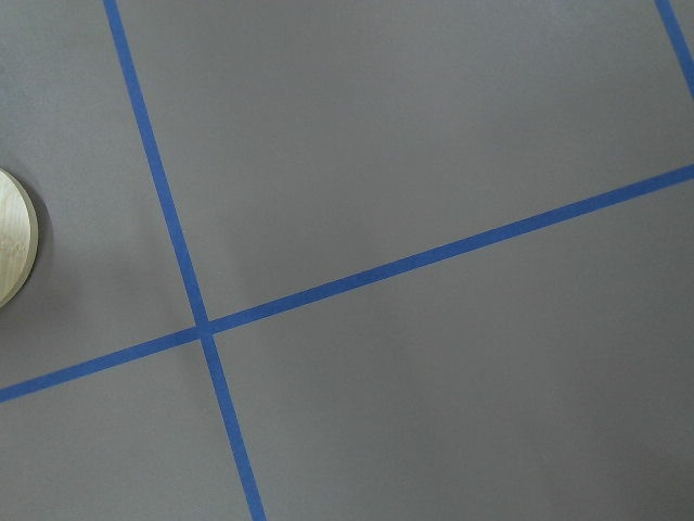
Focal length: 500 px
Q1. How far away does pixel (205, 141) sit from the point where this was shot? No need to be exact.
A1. 39 cm.

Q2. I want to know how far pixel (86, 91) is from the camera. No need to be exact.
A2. Somewhere near 40 cm.

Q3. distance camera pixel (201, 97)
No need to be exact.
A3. I'd say 39 cm.

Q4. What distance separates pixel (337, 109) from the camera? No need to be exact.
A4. It's 38 cm away.

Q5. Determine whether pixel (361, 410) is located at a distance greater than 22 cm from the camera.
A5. Yes.

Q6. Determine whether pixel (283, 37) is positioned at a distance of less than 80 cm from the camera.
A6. Yes.

